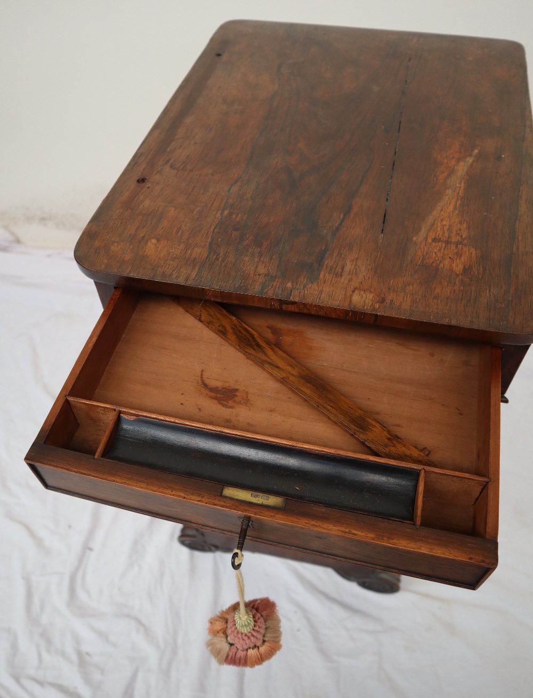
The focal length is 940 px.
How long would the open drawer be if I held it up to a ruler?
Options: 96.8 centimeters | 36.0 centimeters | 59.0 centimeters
36.0 centimeters
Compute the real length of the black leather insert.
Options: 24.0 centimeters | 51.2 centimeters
24.0 centimeters
